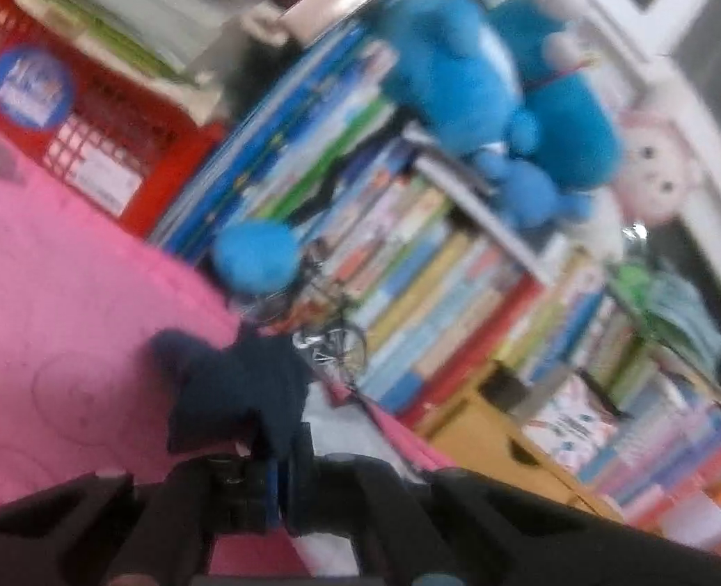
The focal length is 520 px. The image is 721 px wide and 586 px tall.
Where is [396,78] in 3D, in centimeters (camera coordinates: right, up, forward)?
(3.9, 20.5, 47.0)

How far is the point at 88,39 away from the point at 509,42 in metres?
0.412

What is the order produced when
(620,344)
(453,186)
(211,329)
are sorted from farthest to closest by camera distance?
(620,344) → (453,186) → (211,329)

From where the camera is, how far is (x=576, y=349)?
63.5 cm

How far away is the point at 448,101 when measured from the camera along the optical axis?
480mm

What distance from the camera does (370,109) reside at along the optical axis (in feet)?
1.536

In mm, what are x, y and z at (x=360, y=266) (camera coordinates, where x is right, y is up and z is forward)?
(1, 27, 540)

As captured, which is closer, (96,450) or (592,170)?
(96,450)

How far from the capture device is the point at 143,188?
0.432 meters

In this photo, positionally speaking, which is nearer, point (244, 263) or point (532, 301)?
point (244, 263)

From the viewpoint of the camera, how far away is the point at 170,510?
7.7 cm

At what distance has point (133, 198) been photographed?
434mm

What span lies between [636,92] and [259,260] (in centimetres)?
59.6

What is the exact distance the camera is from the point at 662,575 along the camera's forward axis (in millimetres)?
53

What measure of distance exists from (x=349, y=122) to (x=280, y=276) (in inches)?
6.17

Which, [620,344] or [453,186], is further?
[620,344]

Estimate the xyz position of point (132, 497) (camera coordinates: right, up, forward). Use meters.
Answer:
(-0.042, -0.038, 0.085)

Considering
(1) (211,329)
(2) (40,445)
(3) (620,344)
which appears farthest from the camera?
(3) (620,344)

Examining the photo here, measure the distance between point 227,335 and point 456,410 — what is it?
0.893 ft

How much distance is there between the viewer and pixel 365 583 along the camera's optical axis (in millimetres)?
59

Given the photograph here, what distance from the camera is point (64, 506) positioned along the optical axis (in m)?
0.073

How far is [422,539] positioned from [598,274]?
0.618 meters

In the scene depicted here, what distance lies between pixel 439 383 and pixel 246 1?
0.433 meters
